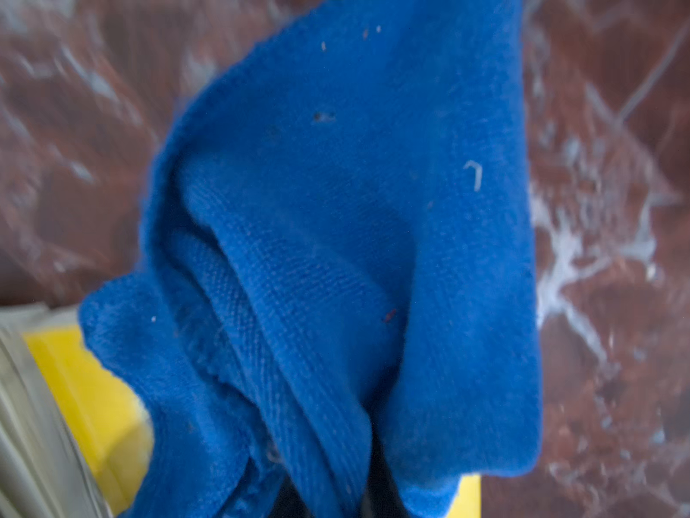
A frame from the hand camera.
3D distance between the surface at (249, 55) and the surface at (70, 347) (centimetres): 10.8
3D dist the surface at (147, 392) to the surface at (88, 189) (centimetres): 6.6
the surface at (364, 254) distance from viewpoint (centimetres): 8.9
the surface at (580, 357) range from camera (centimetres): 11.4
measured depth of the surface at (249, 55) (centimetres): 7.8
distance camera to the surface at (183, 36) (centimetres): 8.3
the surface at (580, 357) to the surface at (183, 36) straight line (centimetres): 17.0
